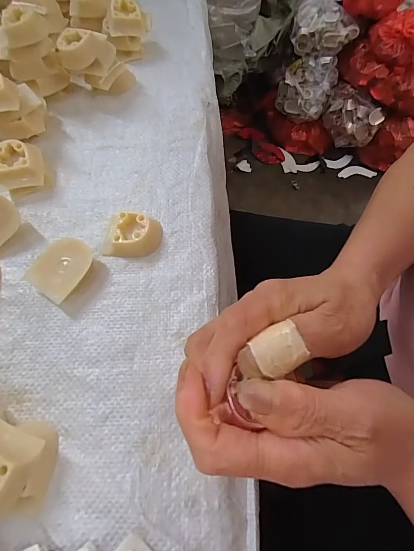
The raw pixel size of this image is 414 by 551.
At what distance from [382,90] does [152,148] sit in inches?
38.22

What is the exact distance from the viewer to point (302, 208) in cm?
111.9

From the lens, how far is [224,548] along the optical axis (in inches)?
8.57

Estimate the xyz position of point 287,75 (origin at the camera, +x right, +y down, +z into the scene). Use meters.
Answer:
(0.264, -0.657, 1.013)

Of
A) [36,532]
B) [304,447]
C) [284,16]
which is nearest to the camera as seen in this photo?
[304,447]

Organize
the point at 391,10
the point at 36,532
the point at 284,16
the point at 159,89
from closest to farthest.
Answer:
1. the point at 36,532
2. the point at 159,89
3. the point at 391,10
4. the point at 284,16

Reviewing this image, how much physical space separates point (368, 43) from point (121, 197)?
1.087m

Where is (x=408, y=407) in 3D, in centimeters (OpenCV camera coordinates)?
(9.3, 5.9, 15.8)

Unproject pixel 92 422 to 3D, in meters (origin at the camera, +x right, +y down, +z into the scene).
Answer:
(-0.074, 0.094, 0.245)

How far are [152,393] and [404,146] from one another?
1.209 metres

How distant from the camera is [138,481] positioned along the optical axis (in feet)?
0.752

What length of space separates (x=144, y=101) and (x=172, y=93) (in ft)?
0.105

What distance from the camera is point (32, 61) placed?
316 millimetres

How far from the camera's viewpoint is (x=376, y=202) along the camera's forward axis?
0.812 ft

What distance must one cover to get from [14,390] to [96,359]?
56 millimetres

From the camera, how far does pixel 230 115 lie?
1170 millimetres

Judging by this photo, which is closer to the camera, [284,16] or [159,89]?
[159,89]

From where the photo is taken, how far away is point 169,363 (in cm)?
25.3

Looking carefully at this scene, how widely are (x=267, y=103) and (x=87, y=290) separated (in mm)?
1186

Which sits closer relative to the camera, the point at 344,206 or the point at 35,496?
the point at 35,496

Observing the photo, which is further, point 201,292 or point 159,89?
point 159,89

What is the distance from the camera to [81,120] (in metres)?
0.344

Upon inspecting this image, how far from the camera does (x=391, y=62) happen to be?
0.890 m
